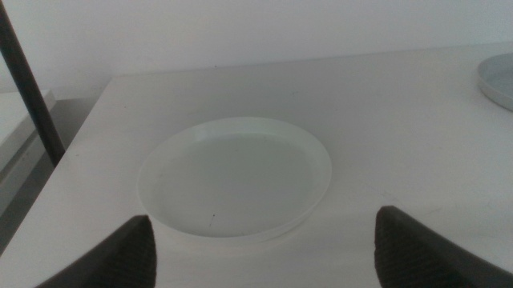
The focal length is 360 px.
Fingertips to the white bowl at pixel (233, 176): how far?
A. 0.251 metres
B. 0.154 metres
-> A.
